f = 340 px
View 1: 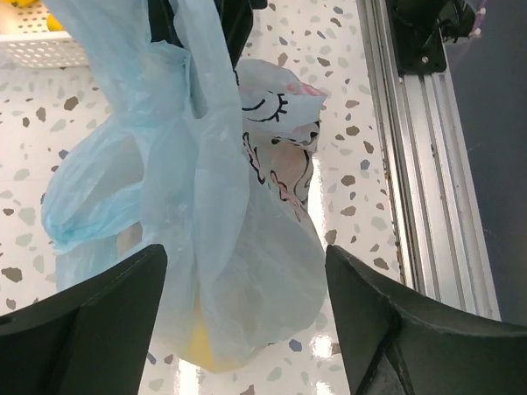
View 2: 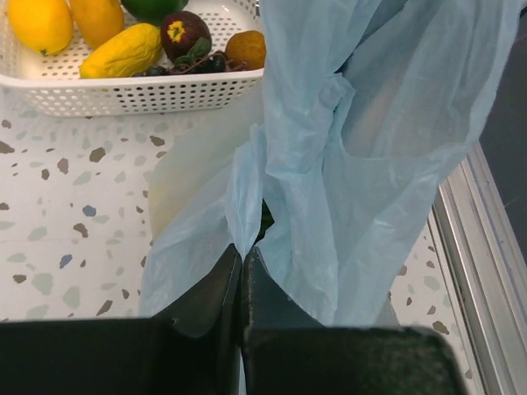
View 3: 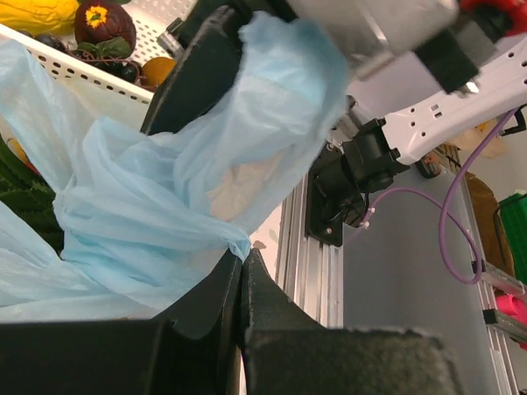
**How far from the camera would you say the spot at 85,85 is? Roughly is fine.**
13 in

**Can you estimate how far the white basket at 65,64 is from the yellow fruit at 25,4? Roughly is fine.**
4 in

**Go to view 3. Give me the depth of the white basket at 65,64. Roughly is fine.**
12 in

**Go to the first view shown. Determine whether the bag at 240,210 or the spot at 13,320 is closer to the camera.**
the spot at 13,320

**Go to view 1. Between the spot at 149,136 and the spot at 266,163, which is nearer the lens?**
the spot at 149,136

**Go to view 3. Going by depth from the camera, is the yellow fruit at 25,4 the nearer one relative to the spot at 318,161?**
yes

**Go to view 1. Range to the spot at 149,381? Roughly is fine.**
14 in

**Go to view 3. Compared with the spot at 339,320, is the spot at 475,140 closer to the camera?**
no

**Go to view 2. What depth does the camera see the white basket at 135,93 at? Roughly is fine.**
15 in

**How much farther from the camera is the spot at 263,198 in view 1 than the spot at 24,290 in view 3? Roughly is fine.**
2 in

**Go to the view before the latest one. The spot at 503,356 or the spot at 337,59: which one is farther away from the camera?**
the spot at 503,356

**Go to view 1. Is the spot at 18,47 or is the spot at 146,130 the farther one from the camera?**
the spot at 18,47

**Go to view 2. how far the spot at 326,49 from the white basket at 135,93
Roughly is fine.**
12 in

